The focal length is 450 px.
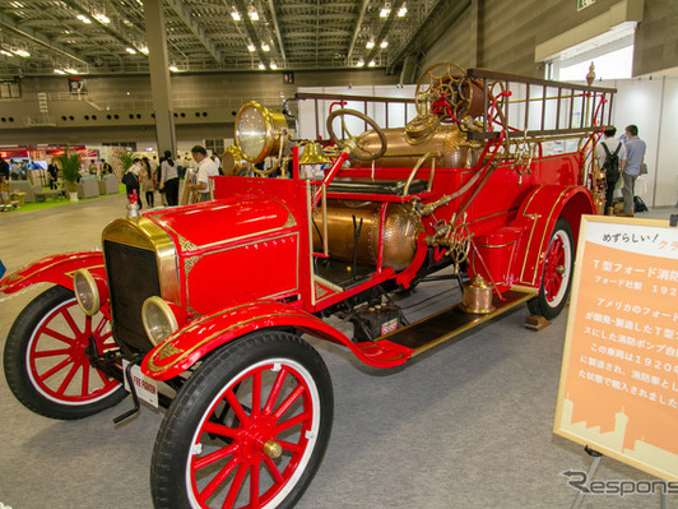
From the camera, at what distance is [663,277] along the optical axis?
148cm

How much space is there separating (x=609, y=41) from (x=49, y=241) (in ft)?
35.4

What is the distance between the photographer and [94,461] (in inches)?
91.6

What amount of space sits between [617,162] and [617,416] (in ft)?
24.4

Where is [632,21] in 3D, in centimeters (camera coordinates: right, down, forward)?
(466, -370, 727)

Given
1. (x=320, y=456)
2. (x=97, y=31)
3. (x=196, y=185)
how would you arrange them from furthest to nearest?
(x=97, y=31), (x=196, y=185), (x=320, y=456)

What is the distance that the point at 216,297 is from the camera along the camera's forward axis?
2.06 meters

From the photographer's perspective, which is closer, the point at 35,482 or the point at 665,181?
the point at 35,482

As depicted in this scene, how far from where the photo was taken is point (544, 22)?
1000 cm

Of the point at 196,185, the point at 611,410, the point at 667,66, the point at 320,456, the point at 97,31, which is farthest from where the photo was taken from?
the point at 97,31

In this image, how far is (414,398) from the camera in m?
2.83

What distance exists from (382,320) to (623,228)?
1583mm

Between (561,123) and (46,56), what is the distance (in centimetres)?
2521

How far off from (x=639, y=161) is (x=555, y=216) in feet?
20.6

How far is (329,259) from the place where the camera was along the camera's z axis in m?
3.18

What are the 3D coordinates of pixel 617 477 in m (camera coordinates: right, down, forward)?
(1.30, 1.04, 2.13)

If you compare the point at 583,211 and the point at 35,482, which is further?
the point at 583,211

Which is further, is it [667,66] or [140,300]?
[667,66]

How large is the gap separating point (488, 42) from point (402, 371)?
1311 cm

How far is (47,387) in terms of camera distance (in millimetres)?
2814

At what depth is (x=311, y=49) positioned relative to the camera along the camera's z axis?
23247mm

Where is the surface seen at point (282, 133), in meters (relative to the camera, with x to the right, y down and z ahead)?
(-0.30, -0.64, 2.37)

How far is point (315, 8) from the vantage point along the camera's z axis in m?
16.5
